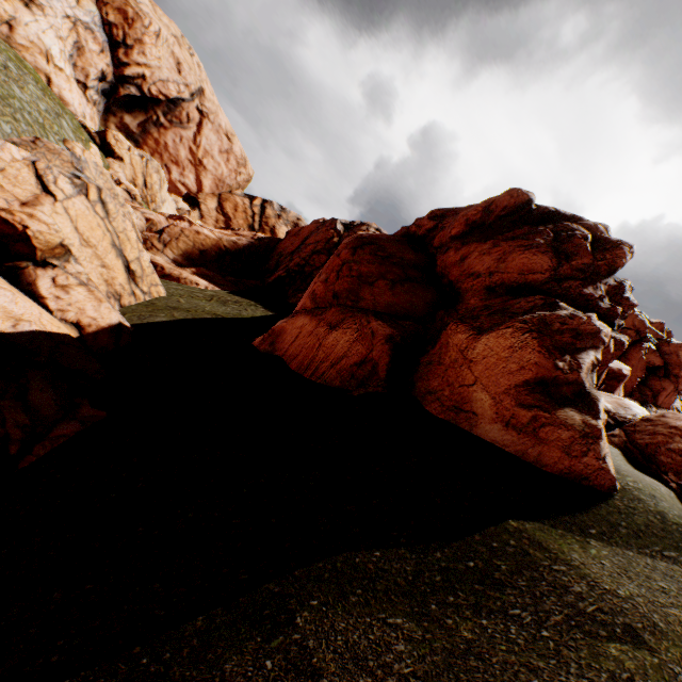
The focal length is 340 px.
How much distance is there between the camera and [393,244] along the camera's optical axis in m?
13.1

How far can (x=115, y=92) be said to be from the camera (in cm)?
4259

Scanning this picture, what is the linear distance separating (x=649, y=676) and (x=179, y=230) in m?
34.4

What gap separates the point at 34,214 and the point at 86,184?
12.6ft

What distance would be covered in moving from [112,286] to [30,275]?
4.08 m

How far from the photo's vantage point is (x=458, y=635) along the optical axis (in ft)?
10.1

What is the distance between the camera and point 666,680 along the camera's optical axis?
101 inches

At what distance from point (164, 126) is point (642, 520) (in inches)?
2479

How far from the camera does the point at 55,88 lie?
117ft

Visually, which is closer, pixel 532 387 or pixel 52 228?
pixel 532 387

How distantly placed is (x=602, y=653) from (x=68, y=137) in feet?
144

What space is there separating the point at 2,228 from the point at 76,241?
2.54 metres

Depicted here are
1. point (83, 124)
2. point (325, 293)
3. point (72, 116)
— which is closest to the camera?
point (325, 293)

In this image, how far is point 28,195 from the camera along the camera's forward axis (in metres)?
13.8

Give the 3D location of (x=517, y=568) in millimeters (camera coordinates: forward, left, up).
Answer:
(3740, -1934, -2495)

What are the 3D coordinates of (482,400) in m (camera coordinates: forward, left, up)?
(7.10, -2.94, -1.23)

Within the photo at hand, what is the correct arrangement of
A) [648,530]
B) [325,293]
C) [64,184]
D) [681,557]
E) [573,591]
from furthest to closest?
[64,184] > [325,293] > [648,530] > [681,557] > [573,591]

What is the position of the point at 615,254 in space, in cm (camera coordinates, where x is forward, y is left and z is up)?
(867, -698, 221)

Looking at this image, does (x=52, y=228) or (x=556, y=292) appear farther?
(x=52, y=228)

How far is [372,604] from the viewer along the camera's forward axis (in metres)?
3.53

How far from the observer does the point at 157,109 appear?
157 ft

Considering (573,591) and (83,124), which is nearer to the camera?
(573,591)

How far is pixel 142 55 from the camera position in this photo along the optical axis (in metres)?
41.9
